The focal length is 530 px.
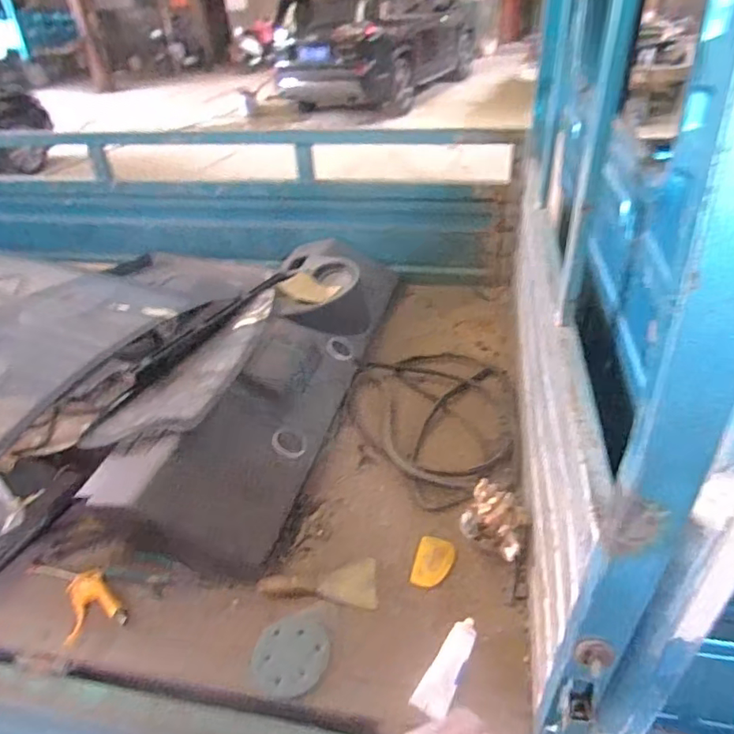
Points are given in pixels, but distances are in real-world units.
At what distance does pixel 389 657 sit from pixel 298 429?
0.50 meters

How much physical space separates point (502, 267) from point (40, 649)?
5.124 ft

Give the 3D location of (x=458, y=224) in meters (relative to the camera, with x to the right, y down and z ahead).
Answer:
(0.322, -0.503, 1.878)

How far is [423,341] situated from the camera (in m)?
1.56

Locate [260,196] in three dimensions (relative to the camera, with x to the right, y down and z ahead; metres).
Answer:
(-0.377, -0.602, 1.873)

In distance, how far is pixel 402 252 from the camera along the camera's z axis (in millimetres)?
1969

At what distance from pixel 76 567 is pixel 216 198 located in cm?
139.3

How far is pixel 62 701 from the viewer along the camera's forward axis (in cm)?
86.3

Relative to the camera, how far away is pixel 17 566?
996 mm

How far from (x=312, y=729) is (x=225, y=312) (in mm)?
977

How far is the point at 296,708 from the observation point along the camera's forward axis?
0.80m

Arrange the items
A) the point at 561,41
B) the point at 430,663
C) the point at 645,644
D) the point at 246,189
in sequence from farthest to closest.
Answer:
the point at 246,189 → the point at 561,41 → the point at 430,663 → the point at 645,644

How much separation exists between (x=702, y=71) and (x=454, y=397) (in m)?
0.88

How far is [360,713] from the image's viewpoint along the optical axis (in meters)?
0.80

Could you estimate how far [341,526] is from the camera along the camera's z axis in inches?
41.00

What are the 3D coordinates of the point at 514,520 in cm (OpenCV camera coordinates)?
(26.0, 27.0, 93.6)

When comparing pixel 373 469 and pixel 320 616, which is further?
pixel 373 469

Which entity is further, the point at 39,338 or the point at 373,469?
the point at 39,338

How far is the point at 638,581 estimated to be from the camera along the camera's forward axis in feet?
1.55

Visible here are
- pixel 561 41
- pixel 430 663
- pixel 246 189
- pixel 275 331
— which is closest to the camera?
pixel 430 663

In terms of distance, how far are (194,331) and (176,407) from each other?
269 millimetres

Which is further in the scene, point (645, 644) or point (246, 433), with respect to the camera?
point (246, 433)

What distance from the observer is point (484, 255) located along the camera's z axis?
187.0 cm
